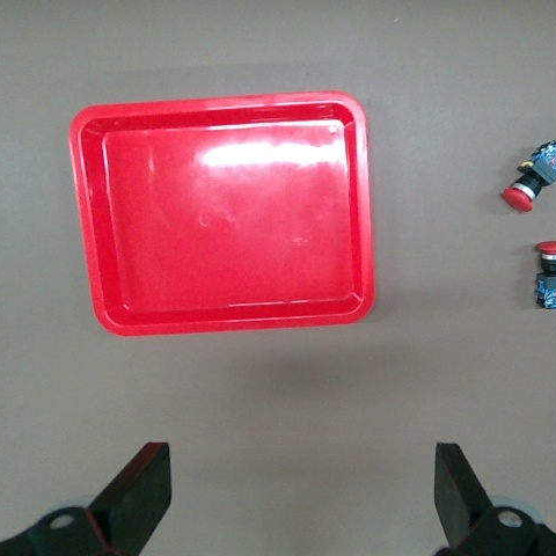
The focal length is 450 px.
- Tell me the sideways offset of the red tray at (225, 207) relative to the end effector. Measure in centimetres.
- left by 11.8 cm
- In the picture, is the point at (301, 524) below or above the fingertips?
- below
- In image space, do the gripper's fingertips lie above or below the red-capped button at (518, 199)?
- below
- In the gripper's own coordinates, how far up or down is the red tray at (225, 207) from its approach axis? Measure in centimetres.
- up by 11.9 cm
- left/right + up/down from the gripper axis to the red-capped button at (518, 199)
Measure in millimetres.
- right by 221 mm, up by 126 mm
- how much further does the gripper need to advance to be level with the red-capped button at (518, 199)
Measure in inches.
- 14.1 in
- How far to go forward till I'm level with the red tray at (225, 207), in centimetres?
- 38.0 cm
